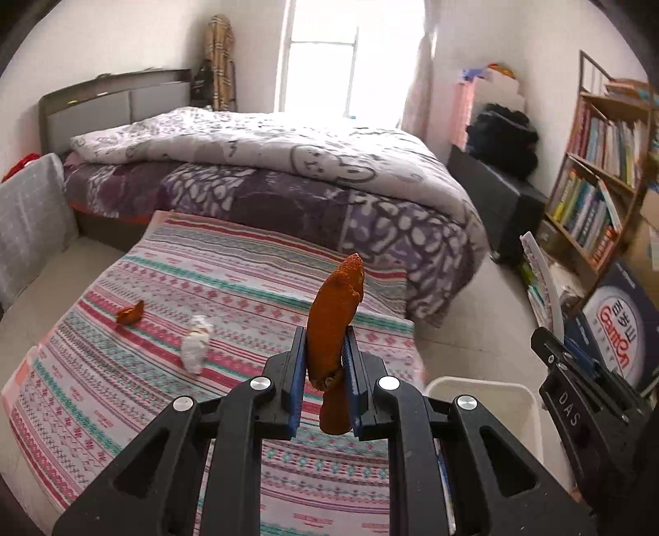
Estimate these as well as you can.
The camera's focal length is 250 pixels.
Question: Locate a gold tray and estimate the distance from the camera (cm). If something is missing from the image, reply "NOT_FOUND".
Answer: NOT_FOUND

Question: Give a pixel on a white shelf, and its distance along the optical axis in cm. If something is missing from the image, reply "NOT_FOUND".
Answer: NOT_FOUND

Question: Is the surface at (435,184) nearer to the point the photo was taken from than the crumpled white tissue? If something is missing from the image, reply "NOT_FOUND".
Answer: No.

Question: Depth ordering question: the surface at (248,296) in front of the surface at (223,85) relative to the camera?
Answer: Yes.

